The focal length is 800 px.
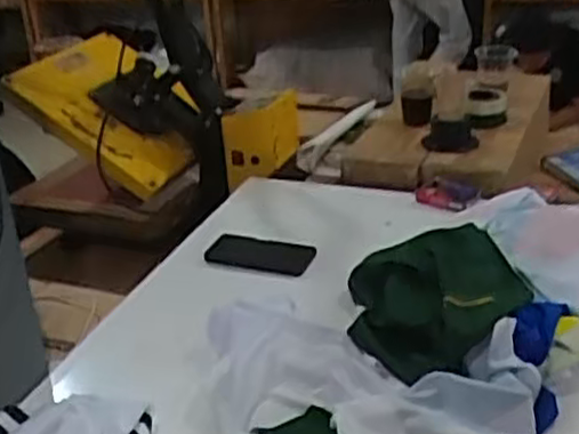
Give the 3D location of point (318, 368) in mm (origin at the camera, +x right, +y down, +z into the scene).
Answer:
(35, 184, 974)

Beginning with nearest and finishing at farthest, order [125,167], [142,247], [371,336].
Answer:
1. [371,336]
2. [125,167]
3. [142,247]

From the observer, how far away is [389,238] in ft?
4.330

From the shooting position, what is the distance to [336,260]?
1265 mm

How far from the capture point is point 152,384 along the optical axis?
3.710 feet

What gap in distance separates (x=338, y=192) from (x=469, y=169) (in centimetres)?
23.2

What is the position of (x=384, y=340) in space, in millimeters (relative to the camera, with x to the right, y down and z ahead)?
(115, 151, 973)

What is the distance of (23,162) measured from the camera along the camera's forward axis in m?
2.232

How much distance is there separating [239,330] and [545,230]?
0.411m

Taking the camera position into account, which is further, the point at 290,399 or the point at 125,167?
the point at 125,167

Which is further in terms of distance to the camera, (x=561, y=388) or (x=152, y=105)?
(x=152, y=105)

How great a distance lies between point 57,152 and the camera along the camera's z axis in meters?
1.976

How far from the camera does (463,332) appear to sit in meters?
0.952

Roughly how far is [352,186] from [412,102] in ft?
0.806

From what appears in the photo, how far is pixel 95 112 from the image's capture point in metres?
1.668

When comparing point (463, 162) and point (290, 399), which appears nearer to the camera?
point (290, 399)

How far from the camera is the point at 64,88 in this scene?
6.711 ft

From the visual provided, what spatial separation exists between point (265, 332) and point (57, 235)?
0.865m

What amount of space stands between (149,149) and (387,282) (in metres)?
0.778

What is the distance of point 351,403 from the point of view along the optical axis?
891 millimetres

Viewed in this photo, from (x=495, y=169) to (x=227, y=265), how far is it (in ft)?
1.624

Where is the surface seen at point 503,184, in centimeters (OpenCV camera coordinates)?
(34.2, -5.2, 127.6)

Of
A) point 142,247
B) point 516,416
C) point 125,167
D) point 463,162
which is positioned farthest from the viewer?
point 142,247
